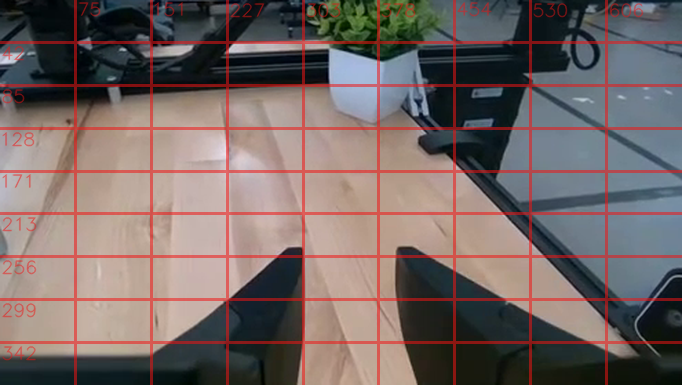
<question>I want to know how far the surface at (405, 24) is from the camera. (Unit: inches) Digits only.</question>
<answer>15.5</answer>
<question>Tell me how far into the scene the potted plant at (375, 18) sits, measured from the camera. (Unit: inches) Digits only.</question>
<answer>15.4</answer>
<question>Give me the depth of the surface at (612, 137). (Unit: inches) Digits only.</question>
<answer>95.7</answer>
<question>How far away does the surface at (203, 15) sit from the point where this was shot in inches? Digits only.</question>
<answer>140.5</answer>
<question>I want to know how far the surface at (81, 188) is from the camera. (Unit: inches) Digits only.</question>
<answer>13.0</answer>
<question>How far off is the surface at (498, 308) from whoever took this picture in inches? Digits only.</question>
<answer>2.9</answer>
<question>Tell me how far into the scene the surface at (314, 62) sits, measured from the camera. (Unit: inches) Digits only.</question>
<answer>21.7</answer>
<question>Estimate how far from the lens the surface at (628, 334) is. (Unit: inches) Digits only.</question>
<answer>9.6</answer>
